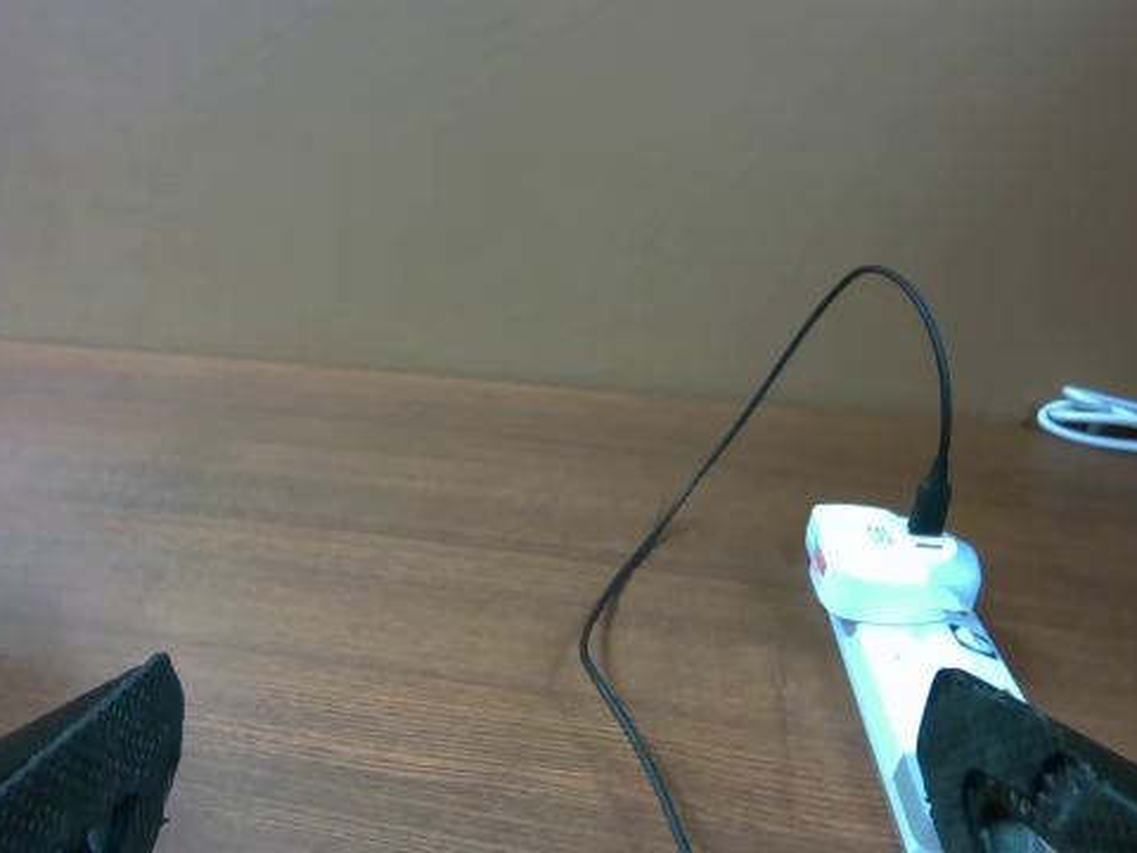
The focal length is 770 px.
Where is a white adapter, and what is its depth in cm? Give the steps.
Pixel: (894, 579)
Edge pixels: (853, 687), (989, 640)
Size in the image = sqrt((989 - 853)**2 + (687 - 640)**2) = 144 px
Actual size ~ 6.6 cm
Distance = focal length * actual size / size in the image = 770 * 6.6 / 144 = 35.3 cm
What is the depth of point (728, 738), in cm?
31.6
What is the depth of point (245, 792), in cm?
28.5
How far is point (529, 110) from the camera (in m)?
0.55
